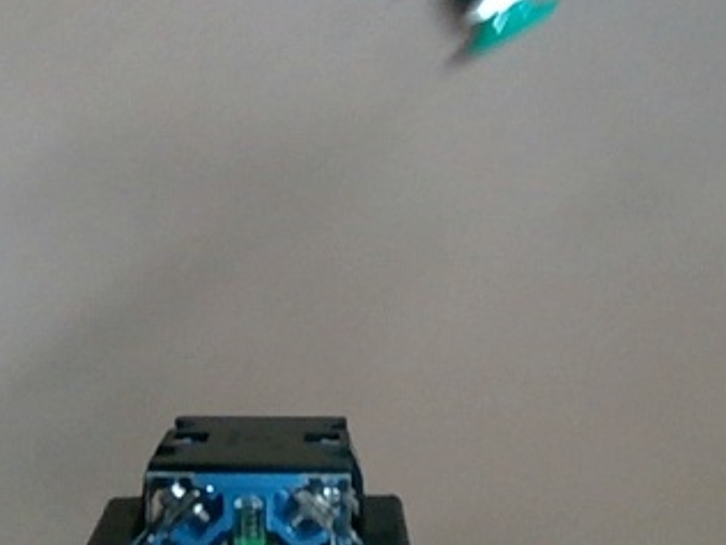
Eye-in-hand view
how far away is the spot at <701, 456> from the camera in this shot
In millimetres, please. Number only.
425
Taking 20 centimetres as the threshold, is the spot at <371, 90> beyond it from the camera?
yep
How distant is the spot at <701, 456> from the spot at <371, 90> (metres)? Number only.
0.23
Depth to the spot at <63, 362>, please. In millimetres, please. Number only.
391
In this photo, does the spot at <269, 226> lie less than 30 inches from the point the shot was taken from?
yep
